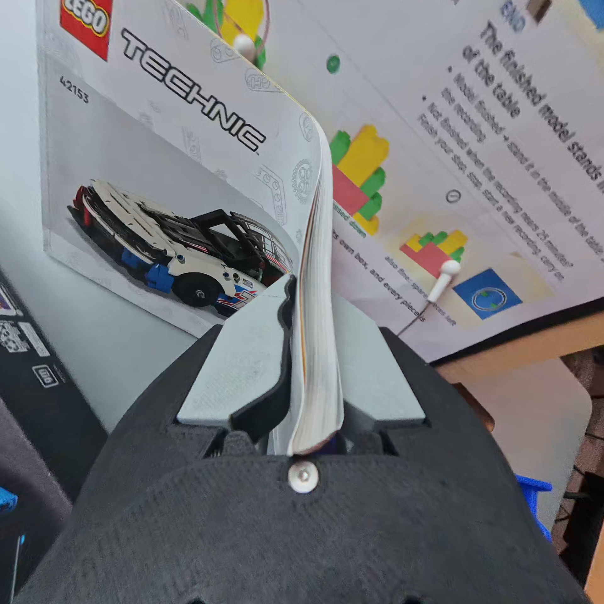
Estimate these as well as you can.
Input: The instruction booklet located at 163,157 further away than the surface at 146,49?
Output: yes
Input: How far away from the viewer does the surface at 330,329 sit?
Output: around 0.083 metres
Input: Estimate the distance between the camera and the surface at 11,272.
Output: around 0.197 metres
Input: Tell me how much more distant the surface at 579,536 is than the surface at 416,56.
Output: around 0.234 metres
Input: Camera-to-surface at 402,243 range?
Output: around 0.155 metres
